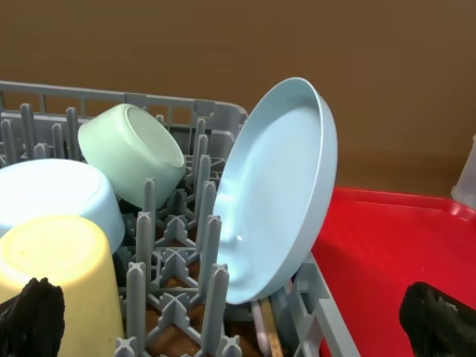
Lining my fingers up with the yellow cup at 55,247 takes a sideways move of 9cm to the left.
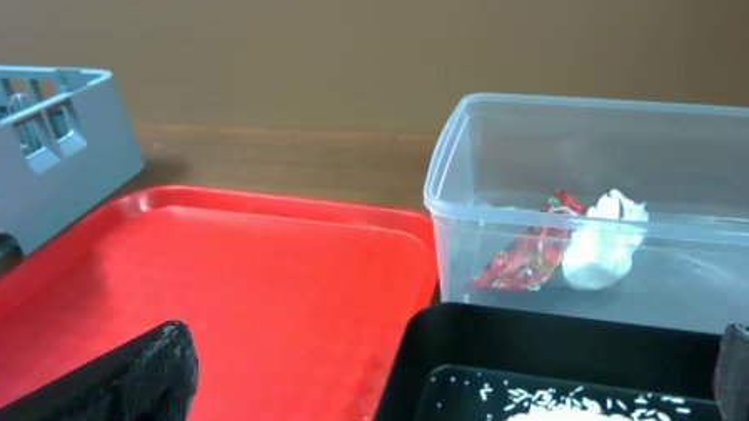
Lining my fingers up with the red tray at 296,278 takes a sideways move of 12cm to the left.
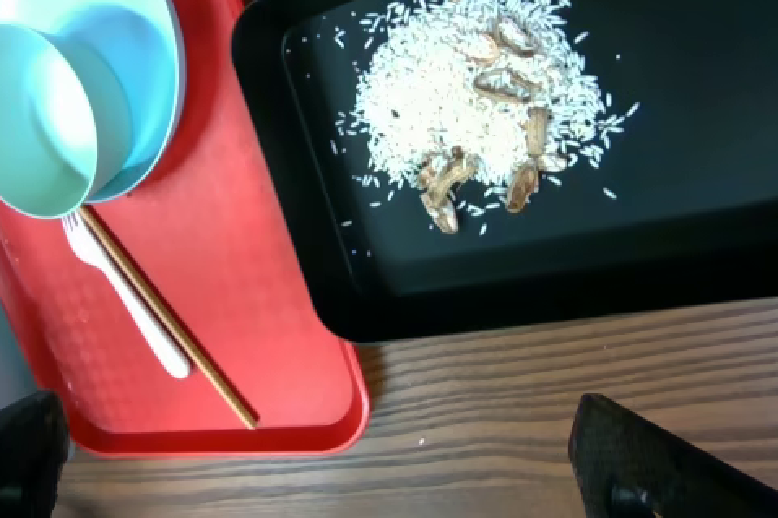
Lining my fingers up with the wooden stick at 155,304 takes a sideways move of 12cm to the left.
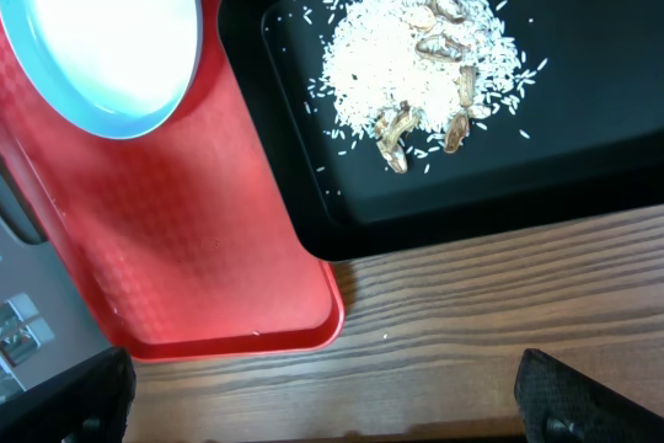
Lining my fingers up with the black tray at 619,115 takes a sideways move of 17cm to the right.
